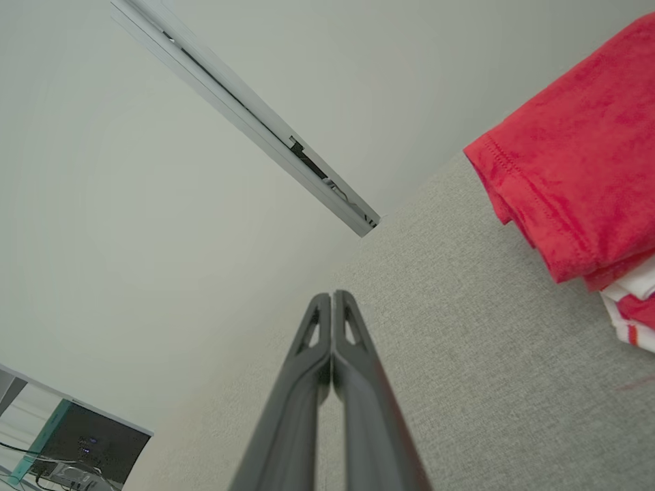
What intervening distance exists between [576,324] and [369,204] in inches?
22.21

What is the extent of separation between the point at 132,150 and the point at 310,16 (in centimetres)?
40.6

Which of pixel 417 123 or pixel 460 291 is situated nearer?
pixel 460 291

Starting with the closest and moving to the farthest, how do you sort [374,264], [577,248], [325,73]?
[577,248] → [374,264] → [325,73]

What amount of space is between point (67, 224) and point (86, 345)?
339mm

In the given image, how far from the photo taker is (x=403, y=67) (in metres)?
0.592

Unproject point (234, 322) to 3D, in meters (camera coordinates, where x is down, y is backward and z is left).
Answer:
(0.196, -0.845, 0.236)

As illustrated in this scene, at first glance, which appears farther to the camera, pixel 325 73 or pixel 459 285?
pixel 325 73

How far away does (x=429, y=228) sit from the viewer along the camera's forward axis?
0.331 m

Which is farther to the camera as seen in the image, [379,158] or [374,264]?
[379,158]

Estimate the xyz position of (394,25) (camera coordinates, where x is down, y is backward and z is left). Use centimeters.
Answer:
(-37.2, -56.0, -11.2)

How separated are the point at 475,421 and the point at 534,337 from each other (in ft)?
0.182

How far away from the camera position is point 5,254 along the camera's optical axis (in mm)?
707

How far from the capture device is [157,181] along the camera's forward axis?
26.25 inches

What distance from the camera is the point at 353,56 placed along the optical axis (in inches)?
22.95

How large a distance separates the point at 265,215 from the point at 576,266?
0.622m

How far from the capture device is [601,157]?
0.541 ft

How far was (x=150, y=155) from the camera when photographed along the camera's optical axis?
25.31 inches

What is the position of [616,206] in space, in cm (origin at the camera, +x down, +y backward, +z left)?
(-1.8, -15.1, -13.2)

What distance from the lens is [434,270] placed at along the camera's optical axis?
0.924 ft

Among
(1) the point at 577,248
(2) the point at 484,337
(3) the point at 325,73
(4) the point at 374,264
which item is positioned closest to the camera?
(1) the point at 577,248

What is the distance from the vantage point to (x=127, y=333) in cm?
83.7

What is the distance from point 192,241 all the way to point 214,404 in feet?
1.188
